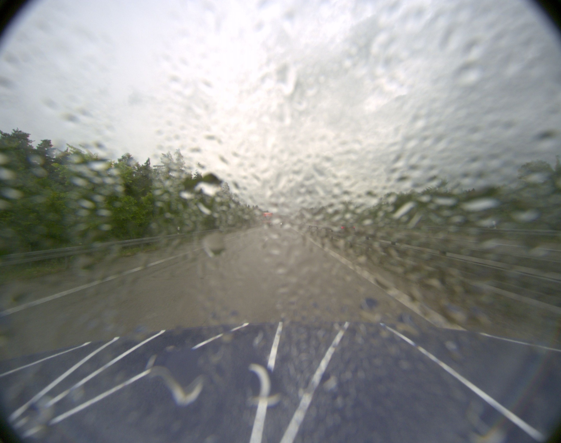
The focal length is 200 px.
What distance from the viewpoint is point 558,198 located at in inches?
530

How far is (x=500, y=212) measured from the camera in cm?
1818

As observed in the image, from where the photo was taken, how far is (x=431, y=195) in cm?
2459

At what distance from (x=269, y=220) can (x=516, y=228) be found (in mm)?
42588

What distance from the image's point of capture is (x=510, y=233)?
13731mm

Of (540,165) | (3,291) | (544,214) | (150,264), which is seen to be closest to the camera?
(3,291)

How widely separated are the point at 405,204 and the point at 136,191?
34868 mm

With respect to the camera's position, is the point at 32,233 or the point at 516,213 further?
the point at 516,213

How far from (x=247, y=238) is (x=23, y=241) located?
44.1 ft

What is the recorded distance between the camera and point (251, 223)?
230 feet

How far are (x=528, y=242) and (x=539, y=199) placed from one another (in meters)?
4.32

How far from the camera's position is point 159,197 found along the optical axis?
1939 centimetres

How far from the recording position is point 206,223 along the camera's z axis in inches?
1158

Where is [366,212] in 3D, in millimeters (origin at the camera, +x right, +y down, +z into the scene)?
(19061, -2391, 44039)

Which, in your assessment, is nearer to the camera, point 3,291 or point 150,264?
point 3,291

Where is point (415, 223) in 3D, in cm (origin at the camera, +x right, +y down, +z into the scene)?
(1928, -3, 2840)

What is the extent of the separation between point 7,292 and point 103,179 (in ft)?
27.6

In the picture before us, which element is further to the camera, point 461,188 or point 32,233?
point 461,188

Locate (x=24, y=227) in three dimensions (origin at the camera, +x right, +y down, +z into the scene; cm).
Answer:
(-1021, 17, 781)

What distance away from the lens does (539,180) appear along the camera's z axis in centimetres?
1450

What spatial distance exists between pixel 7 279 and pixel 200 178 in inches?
2807

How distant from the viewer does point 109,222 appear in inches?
477

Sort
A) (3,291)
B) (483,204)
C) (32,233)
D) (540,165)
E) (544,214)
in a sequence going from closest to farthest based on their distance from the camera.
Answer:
(3,291), (32,233), (544,214), (540,165), (483,204)
